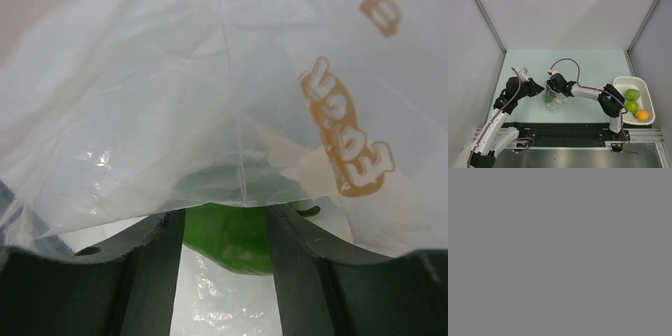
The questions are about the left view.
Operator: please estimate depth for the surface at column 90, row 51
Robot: roughly 28.3 cm
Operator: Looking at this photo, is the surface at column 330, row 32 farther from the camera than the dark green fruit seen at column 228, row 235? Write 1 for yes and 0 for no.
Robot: 1
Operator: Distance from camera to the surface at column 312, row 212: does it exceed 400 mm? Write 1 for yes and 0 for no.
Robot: 0
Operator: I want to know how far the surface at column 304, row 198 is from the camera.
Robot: roughly 20.1 cm
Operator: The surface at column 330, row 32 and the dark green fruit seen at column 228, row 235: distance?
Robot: roughly 16.3 cm
